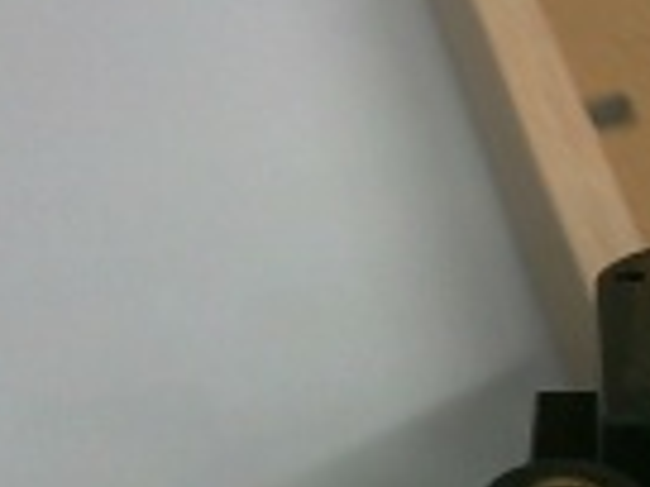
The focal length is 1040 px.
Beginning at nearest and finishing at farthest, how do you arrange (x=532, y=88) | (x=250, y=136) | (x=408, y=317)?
(x=532, y=88)
(x=408, y=317)
(x=250, y=136)

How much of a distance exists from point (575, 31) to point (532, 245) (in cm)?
3.2

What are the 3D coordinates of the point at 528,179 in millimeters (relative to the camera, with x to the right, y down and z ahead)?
(26, -8, 132)

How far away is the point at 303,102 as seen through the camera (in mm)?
179

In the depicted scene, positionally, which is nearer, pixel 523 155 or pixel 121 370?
pixel 523 155

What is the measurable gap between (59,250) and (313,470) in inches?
2.10

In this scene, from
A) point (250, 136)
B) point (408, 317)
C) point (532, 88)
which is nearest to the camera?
point (532, 88)

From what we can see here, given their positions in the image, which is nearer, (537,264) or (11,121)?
(537,264)

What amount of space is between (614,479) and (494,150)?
3.83 inches

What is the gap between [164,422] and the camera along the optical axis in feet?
0.491

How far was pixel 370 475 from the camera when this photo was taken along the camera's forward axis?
14.1 cm

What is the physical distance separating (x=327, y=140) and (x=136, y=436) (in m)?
0.056

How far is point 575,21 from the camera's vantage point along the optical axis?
149mm

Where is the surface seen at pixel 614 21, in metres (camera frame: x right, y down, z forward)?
(0.042, -0.032, 0.147)

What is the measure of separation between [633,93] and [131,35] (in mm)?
93

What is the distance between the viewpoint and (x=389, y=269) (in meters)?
0.159

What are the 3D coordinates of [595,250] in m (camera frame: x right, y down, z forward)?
(0.029, 0.001, 0.111)

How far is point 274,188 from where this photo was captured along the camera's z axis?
17.0 centimetres

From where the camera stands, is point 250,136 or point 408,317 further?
point 250,136

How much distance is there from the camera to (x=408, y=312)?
0.507 ft

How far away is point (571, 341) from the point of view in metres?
0.130

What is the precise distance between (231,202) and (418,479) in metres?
0.055

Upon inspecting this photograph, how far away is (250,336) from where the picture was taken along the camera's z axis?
0.156 meters
